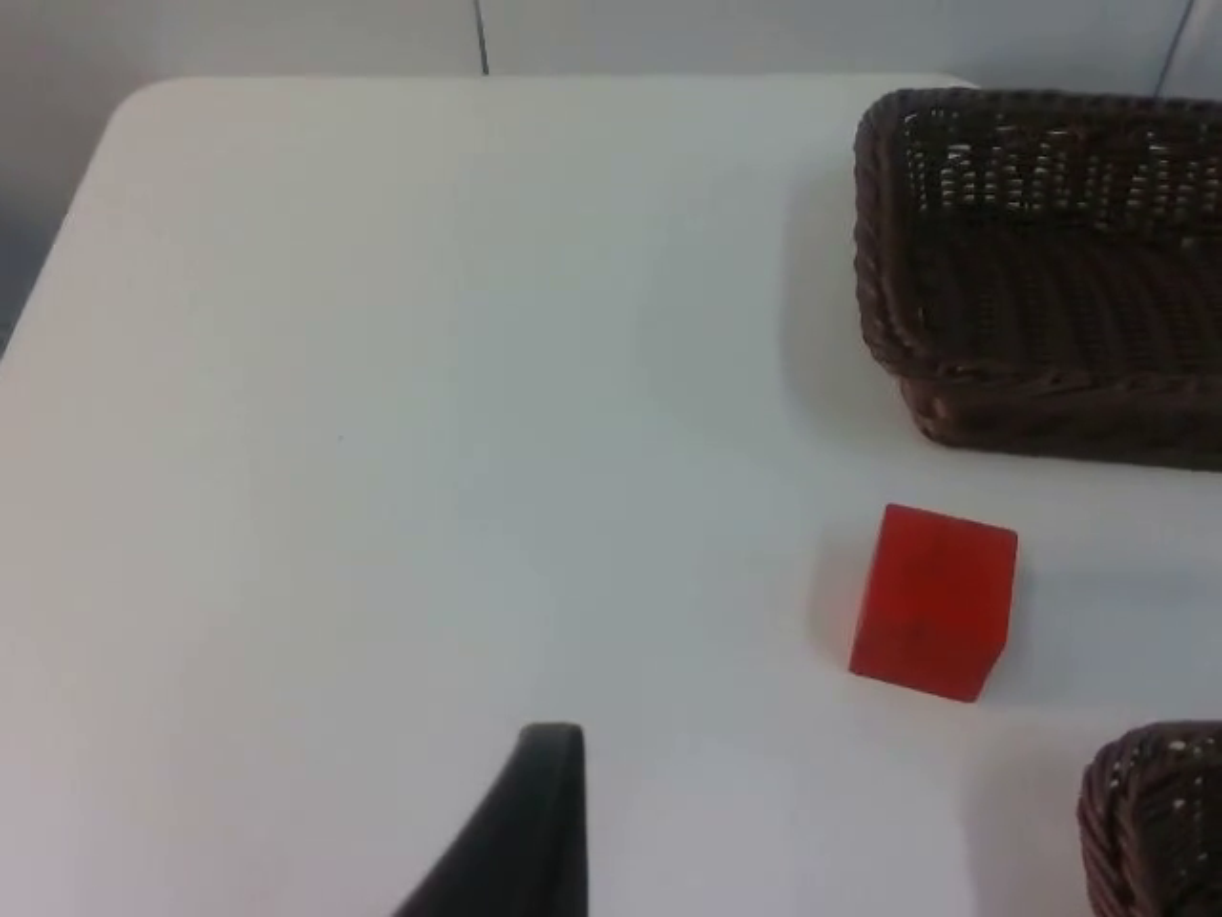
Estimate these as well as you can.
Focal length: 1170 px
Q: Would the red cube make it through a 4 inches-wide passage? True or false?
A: true
